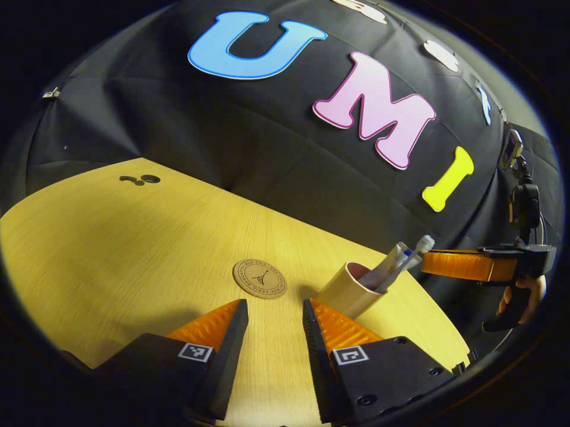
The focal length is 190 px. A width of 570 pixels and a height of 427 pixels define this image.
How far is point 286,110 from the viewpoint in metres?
0.405

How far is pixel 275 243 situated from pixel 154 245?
248 mm

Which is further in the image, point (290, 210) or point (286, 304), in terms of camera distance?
point (290, 210)

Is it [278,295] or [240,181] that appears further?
[240,181]

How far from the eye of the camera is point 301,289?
29.3cm

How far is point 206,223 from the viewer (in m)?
0.345

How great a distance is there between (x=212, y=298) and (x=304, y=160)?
42.4cm

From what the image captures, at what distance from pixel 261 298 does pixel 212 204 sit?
0.933ft

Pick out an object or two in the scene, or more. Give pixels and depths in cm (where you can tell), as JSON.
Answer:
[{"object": "cup", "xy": [346, 290], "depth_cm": 22.4}, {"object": "round coaster", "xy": [260, 279], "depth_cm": 27.0}, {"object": "toothpaste", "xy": [386, 267], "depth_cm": 22.0}, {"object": "toothbrush", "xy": [426, 244]}]

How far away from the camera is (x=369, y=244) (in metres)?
0.670

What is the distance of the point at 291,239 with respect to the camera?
454 mm

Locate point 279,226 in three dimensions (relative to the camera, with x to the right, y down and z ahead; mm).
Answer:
(-15, 39, 491)

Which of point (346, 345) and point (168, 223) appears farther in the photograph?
point (168, 223)

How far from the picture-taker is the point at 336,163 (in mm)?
494

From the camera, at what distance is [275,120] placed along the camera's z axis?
41.9cm

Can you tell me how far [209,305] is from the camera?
0.184m

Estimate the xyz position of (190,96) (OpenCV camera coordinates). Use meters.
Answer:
(-0.238, -0.345, 0.356)
